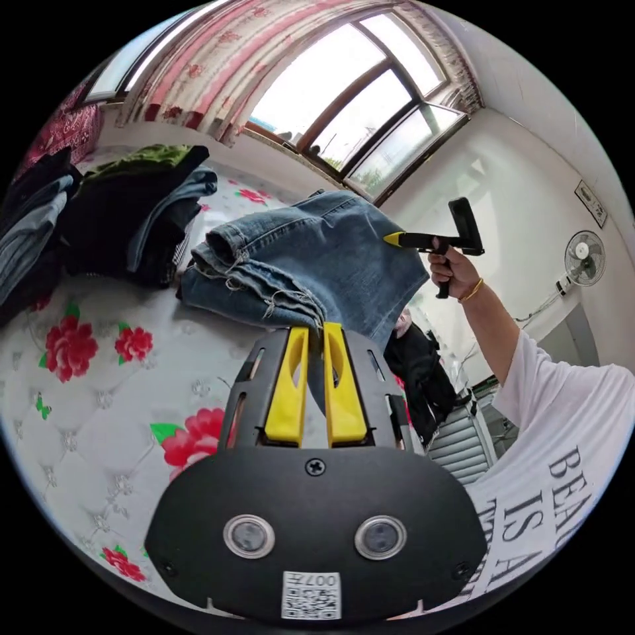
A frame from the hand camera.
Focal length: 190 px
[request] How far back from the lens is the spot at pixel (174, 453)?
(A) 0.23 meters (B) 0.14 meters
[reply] (B)
